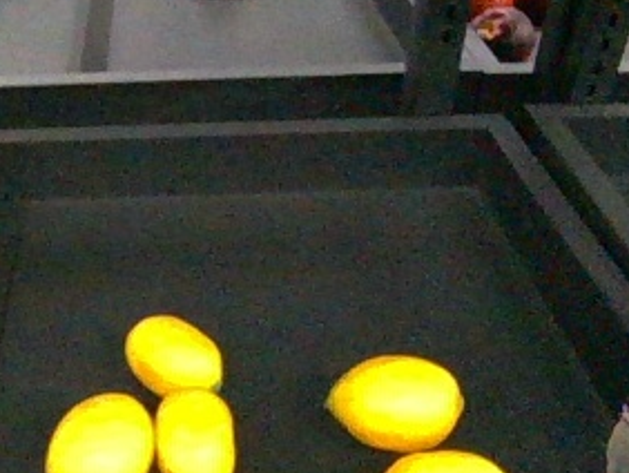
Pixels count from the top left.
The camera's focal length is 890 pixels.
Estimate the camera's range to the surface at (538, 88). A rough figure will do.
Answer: About 103 centimeters.
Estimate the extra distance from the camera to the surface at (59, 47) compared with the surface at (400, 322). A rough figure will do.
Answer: Roughly 44 centimeters farther from the camera.
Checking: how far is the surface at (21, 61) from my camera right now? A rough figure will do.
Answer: The camera is 117 centimeters from the surface at (21, 61).
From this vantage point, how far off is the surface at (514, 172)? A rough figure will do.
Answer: Its depth is about 89 centimeters.
